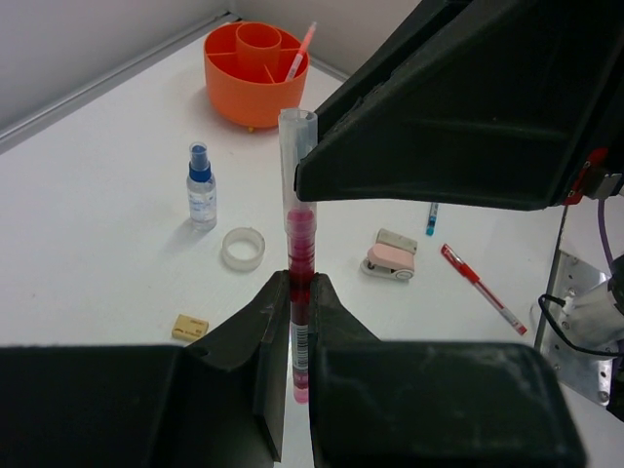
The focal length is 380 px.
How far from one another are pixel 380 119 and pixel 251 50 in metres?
0.464

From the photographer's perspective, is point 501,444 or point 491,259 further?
point 491,259

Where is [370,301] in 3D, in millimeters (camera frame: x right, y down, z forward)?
(68, 76, 463)

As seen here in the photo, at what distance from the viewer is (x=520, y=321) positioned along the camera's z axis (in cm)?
48.8

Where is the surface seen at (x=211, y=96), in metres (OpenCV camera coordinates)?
(-0.151, -0.208, 0.552)

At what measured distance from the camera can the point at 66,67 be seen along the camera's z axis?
56.3 centimetres

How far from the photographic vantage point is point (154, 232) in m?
0.458

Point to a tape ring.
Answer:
[243,248]

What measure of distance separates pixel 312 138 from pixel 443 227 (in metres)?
0.473

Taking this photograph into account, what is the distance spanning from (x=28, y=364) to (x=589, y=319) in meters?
0.562

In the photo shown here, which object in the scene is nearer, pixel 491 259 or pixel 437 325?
pixel 437 325

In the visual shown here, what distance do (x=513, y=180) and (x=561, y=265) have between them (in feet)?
1.712

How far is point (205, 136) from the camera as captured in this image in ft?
1.824

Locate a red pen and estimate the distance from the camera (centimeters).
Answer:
(483, 288), 50.2 centimeters

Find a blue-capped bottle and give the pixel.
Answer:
(201,190)

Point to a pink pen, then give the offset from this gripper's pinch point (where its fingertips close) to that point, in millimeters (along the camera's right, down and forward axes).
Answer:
[300, 51], offset (-14, -288, 398)

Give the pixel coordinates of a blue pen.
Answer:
[431,216]

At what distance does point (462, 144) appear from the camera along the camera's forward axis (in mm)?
111

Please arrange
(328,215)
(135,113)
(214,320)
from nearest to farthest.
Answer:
(214,320) → (328,215) → (135,113)

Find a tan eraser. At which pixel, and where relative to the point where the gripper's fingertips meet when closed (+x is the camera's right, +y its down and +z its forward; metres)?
(189,327), offset (-0.124, 0.076, 0.246)

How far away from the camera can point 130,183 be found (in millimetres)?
488

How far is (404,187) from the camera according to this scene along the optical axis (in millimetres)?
117

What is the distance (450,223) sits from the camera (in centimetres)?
55.5
